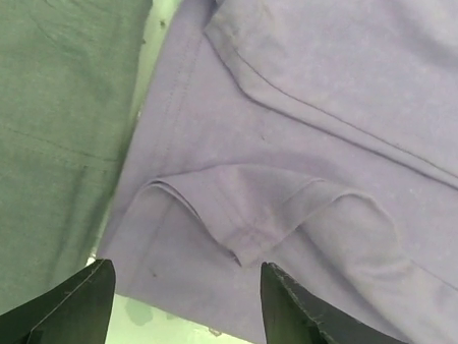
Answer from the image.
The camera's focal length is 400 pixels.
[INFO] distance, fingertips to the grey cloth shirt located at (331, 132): 125mm.
